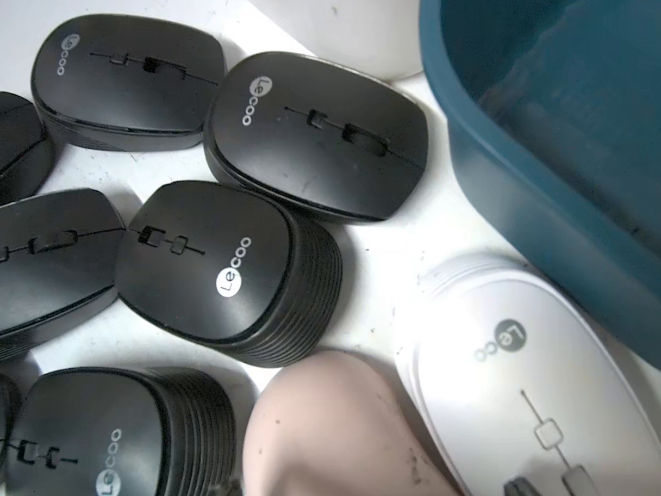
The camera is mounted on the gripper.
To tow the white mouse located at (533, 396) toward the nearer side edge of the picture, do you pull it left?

no

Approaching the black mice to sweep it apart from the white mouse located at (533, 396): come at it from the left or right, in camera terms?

right

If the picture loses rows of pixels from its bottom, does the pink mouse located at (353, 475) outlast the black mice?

no

